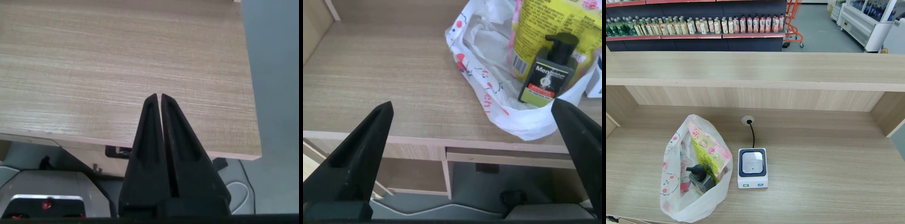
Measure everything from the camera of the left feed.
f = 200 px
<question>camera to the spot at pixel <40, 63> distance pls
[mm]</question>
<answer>It's 357 millimetres away.</answer>
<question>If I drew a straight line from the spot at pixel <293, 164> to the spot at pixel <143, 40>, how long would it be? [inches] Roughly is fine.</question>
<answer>That's roughly 43 inches.</answer>
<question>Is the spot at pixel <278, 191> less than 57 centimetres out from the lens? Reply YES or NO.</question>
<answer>NO</answer>
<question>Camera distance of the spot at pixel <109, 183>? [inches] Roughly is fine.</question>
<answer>Roughly 38 inches.</answer>
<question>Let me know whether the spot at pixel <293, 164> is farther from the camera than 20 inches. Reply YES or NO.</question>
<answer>YES</answer>
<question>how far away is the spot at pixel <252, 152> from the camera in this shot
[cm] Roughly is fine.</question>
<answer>About 31 centimetres from the camera.</answer>
